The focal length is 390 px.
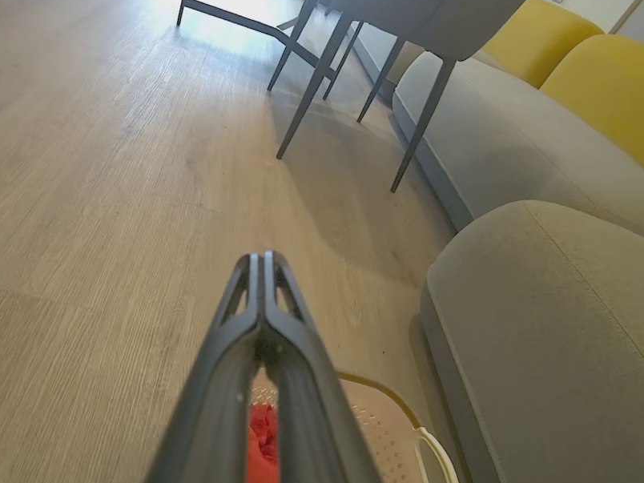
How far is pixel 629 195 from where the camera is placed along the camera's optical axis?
92.8 cm

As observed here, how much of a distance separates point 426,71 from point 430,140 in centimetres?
37.4

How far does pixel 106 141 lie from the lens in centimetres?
86.3

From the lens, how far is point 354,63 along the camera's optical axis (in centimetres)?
216.0

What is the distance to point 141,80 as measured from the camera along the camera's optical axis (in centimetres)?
112.4

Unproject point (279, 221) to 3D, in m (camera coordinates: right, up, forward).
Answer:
(-0.103, 0.049, 0.924)

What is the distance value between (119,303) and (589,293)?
0.668m

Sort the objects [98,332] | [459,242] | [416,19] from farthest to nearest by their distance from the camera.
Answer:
[416,19], [459,242], [98,332]

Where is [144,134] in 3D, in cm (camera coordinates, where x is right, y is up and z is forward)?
(-45.6, 27.7, 94.3)

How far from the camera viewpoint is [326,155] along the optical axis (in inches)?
49.52

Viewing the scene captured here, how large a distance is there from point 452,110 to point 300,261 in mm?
824

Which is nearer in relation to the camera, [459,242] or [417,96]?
[459,242]

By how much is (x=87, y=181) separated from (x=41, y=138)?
171mm

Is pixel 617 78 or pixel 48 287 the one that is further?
pixel 617 78

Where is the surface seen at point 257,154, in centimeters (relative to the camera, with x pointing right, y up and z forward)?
(-18.5, 25.2, 109.8)

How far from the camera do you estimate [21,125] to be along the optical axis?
777 millimetres

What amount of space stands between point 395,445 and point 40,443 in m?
0.429

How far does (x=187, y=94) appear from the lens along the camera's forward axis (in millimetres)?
1183

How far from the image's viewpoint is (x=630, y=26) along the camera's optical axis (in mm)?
1932

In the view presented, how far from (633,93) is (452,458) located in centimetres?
150.9

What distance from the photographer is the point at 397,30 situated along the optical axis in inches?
37.65

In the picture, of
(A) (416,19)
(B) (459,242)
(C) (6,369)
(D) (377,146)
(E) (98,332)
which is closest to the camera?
(C) (6,369)
